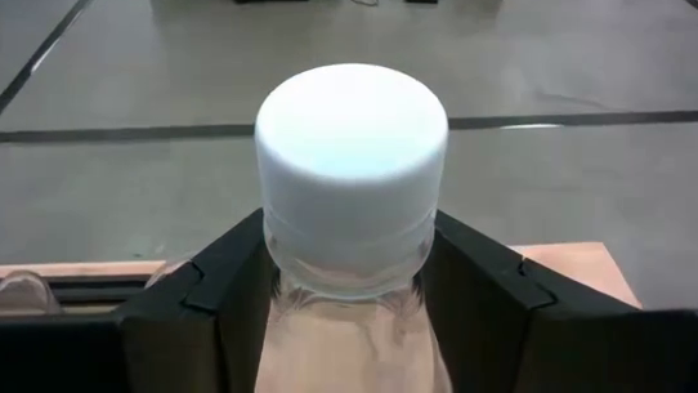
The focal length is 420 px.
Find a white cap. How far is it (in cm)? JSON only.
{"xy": [353, 123], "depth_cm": 6.6}
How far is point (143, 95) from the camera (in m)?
1.966
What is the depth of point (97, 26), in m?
2.416
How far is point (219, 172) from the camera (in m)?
1.622
